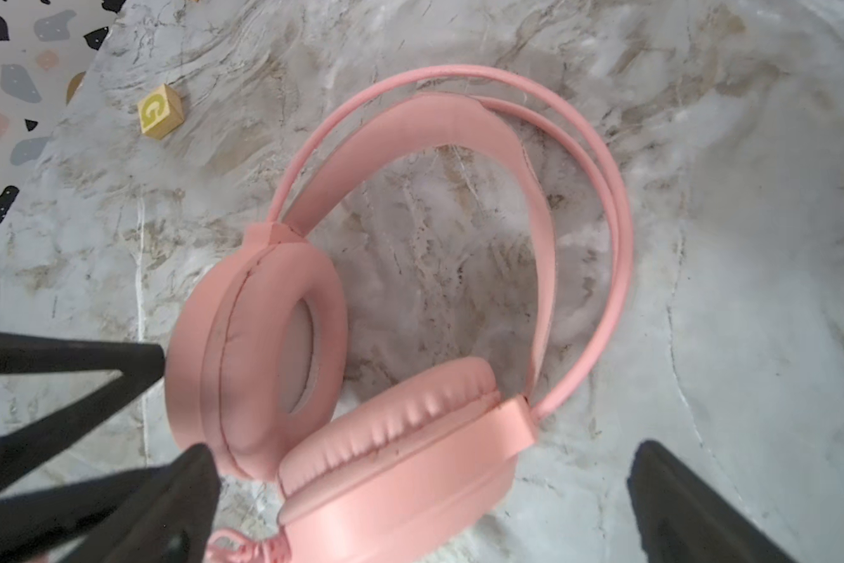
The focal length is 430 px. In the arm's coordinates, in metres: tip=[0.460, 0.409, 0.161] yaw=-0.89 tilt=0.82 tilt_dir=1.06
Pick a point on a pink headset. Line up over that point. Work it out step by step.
Pink headset: at (390, 476)
Going straight down, the gripper lands at: (480, 424)
Error right in the picture ≈ -0.028 m
Error up in the picture ≈ -0.014 m
Picture right, in the arm's axes = (cos(yaw), sin(yaw)) = (cos(-0.89), sin(-0.89)) = (0.629, -0.777)
Picture up, in the arm's axes = (-sin(yaw), cos(yaw)) = (0.777, 0.629)
Move = error right × picture right + error up × picture up = -0.028 × (0.629, -0.777) + (-0.014) × (0.777, 0.629) = (-0.028, 0.013) m
Target = tip + move = (0.460, 0.409) + (-0.028, 0.013) = (0.432, 0.422) m
Length of the move = √((-0.028)² + 0.013²) = 0.031 m
Lined up already (within 0.02 m)? 0.031 ≥ 0.02, so no
